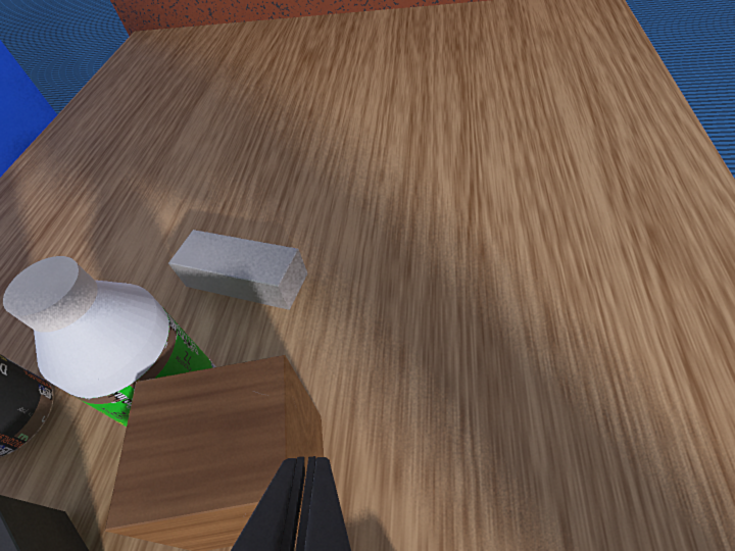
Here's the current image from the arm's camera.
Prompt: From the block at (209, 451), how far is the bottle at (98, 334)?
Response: 7.1 cm.

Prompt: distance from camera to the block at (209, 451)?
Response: 17.0 cm.

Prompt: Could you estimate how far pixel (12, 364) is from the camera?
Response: 26.0 cm.

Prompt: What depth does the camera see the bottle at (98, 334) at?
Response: 18.6 cm.

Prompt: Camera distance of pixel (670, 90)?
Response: 40.9 cm.

